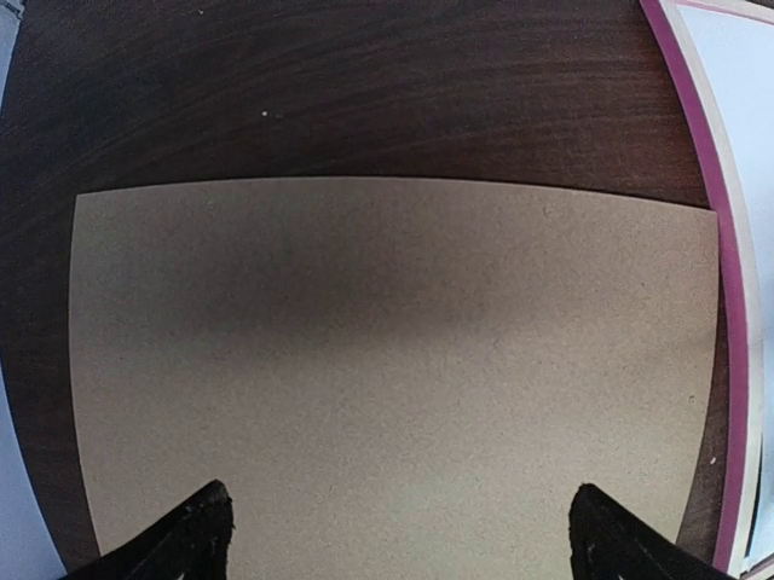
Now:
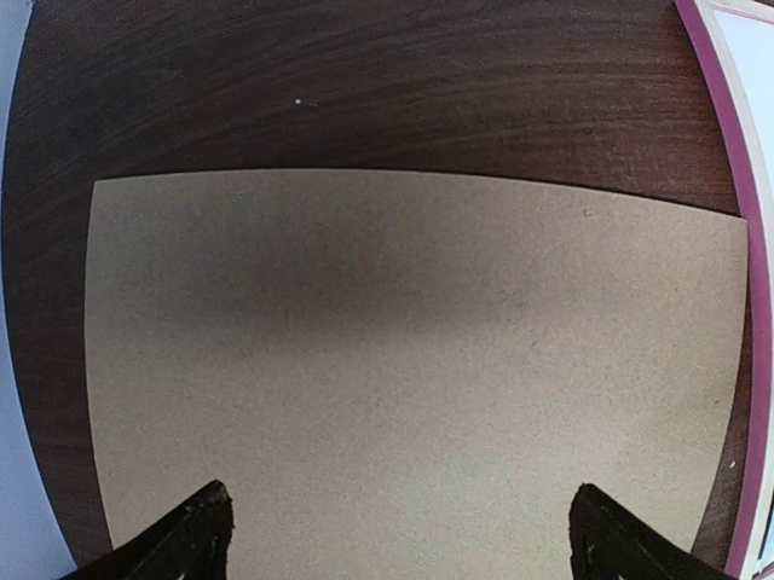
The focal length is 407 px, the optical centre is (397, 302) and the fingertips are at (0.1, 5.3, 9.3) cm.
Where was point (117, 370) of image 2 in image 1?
[99, 376]
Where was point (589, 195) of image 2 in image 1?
[548, 193]
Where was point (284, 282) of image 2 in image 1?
[252, 287]
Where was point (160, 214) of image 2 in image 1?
[137, 225]
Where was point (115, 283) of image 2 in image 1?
[97, 292]
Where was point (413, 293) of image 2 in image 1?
[374, 294]
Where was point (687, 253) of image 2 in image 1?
[653, 247]
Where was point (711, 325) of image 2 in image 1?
[682, 319]
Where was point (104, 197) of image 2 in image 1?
[86, 210]
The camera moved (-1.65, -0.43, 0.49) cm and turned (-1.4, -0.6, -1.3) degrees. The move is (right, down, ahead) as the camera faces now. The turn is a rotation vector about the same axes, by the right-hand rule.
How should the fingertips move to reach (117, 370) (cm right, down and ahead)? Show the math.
In image 1: (99, 376)
Lens distortion: too large to triangulate
Depth ≈ 21.1 cm
Right of the camera ≈ -17.5 cm
Down from the camera ≈ 4.3 cm
Offset = (right, down, depth) − fingertips = (-17.5, 4.3, 21.1) − (0.1, 5.3, 9.3) = (-17.6, -1.0, 11.8) cm
Between the fingers? no
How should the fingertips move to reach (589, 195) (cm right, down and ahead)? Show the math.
In image 1: (548, 193)
Lens distortion: too large to triangulate
Depth ≈ 18.7 cm
Right of the camera ≈ 9.8 cm
Down from the camera ≈ -5.4 cm
Offset = (right, down, depth) − fingertips = (9.8, -5.4, 18.7) − (0.1, 5.3, 9.3) = (9.7, -10.7, 9.4) cm
Between the fingers? no
